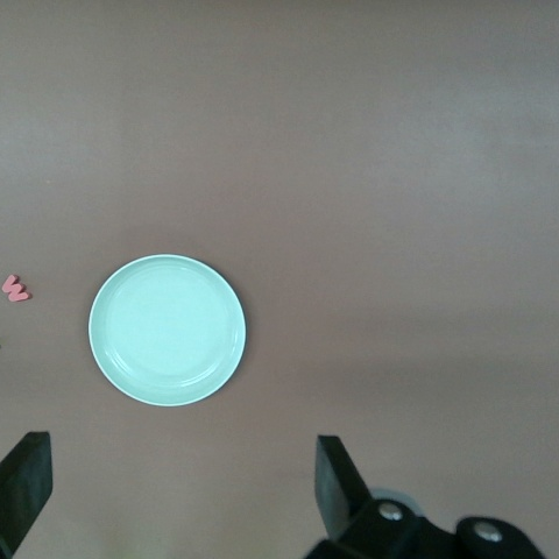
Is the green plate located at (165,331) beyond where the jaws end up after a 30 inches advance along their pointing direction? True or false?
Answer:
false
Should the TCP slide left or right to align with the green plate located at (165,331)?
Answer:
left
